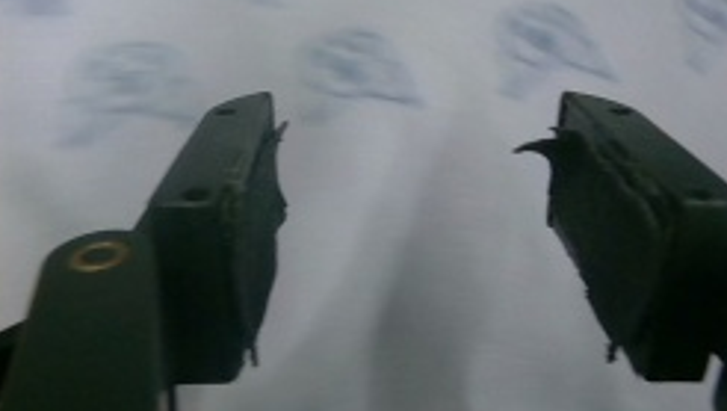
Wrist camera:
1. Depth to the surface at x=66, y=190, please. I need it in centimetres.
14.9cm
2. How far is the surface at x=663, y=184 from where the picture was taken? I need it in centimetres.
7.7cm
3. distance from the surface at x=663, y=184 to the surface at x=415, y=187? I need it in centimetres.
8.3cm
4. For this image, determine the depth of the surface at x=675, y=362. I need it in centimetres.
8.1cm
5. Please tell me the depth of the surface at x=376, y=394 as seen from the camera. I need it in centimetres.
14.5cm
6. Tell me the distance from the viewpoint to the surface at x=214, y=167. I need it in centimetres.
8.2cm
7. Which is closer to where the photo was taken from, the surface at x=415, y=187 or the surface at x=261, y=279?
The surface at x=261, y=279
